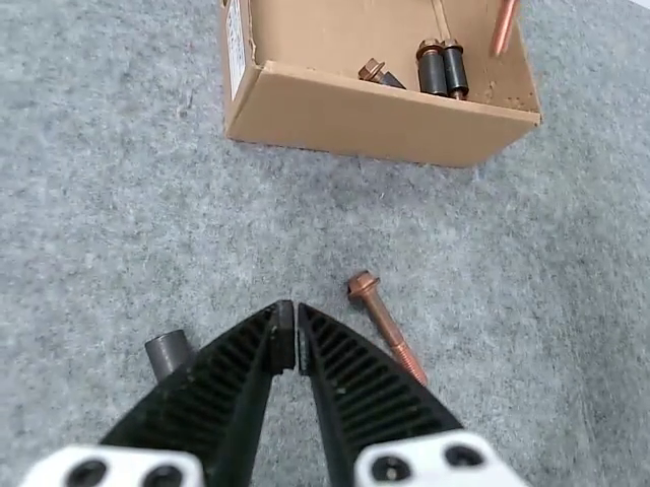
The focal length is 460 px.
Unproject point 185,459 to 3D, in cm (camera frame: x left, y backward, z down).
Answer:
(2.0, -7.4, 3.6)

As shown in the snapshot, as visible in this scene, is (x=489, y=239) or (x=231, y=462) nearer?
(x=231, y=462)

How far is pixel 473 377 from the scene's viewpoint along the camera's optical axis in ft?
0.914

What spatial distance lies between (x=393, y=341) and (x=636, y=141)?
13.09 inches

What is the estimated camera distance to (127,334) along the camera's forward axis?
8.71 inches

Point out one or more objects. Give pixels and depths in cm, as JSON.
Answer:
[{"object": "loose black sleeve", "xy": [170, 353], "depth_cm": 21.5}]

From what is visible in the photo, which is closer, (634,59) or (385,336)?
(385,336)

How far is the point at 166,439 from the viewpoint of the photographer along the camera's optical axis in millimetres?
82

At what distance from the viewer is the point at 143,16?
0.922ft

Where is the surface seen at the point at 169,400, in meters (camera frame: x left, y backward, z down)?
(0.028, -0.091, 0.033)

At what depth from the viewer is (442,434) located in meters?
0.080

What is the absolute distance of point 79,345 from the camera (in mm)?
213

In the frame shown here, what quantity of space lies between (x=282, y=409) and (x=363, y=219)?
0.402 ft

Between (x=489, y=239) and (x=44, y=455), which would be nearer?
(x=44, y=455)

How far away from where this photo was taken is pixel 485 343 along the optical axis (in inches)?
11.43

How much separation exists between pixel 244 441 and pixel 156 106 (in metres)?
0.220

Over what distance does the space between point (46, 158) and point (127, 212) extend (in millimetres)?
48

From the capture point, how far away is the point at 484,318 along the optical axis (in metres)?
0.296
